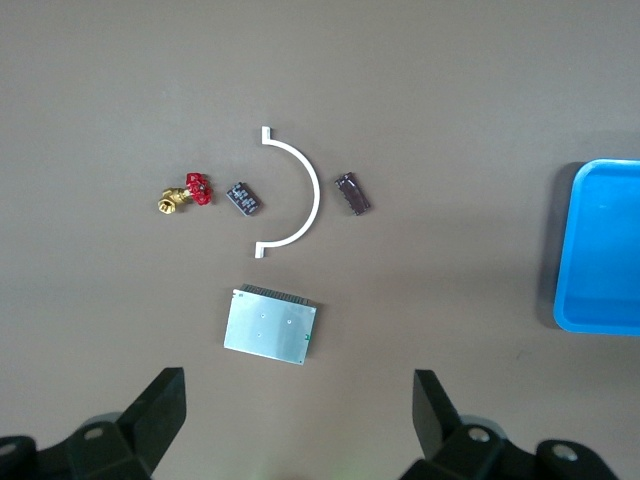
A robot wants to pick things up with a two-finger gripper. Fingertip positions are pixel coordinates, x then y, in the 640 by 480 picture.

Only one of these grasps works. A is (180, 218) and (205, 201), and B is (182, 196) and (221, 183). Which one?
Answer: B

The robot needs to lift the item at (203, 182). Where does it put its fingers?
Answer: [[190, 167], [210, 209]]

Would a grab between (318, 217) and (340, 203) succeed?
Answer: No

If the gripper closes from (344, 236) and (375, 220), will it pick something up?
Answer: No

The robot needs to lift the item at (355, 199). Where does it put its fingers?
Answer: [[339, 201], [365, 186]]

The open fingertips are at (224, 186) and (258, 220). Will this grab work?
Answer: Yes

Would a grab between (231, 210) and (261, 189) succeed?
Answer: Yes

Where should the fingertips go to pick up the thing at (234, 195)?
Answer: [[234, 208], [257, 188]]

